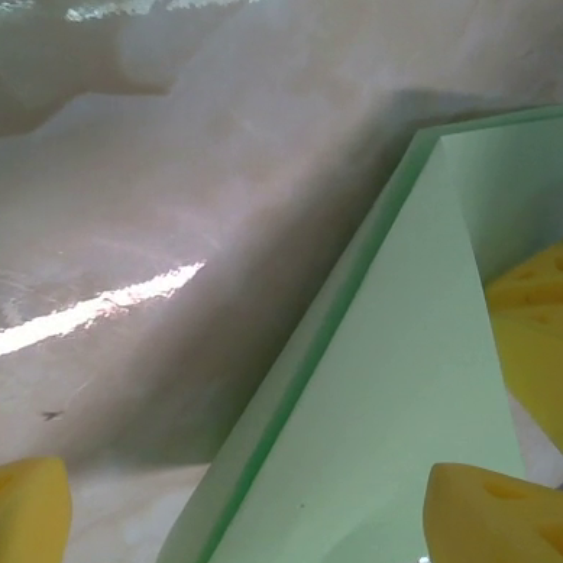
**Question for the scene: gripper goes 9 centimetres ahead in its facing direction — is the paper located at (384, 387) still beyond it? Answer in JSON.**
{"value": false}

**How far is the paper displaced sideways from the gripper fingers in centimeters? A rough figure will do. Answer in JSON. Use signs: + is left.**
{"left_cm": -3}

